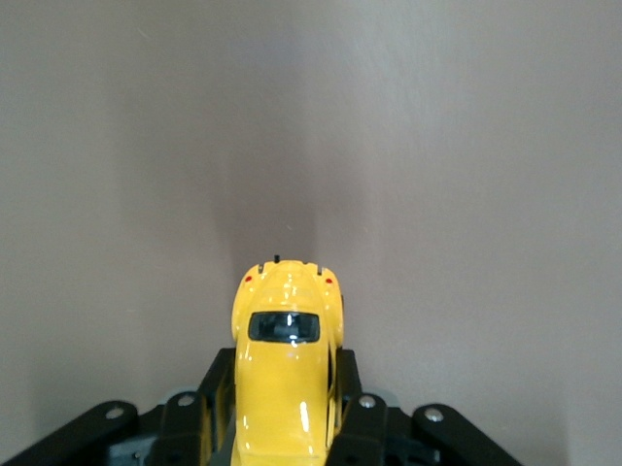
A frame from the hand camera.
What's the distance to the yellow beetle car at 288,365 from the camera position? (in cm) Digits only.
13.7
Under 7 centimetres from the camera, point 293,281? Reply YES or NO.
NO
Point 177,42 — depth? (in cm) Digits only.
21.5
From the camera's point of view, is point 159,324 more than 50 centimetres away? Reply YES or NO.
NO
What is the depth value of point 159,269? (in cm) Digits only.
22.7
